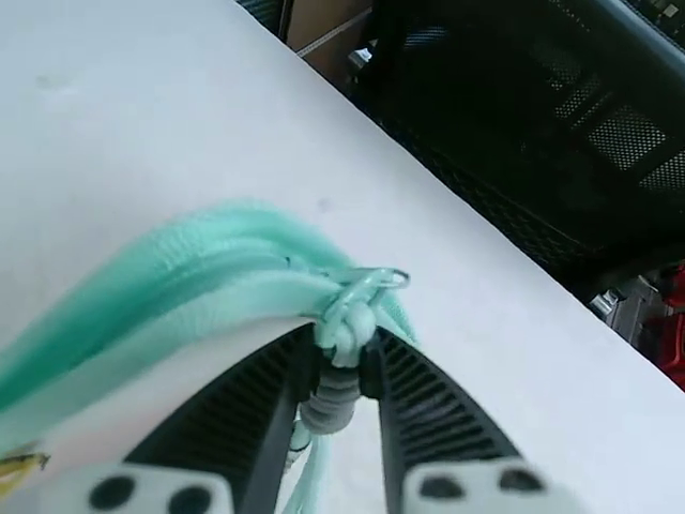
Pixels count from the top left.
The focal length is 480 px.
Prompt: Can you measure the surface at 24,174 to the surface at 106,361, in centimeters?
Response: roughly 21.1cm

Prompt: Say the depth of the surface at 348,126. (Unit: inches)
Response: roughly 17.5in

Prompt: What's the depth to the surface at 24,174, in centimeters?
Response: roughly 30.4cm

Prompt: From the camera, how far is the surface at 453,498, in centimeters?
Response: roughly 7.4cm

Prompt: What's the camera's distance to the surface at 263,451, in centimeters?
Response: roughly 8.9cm

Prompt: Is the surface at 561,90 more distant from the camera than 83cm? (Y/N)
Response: N

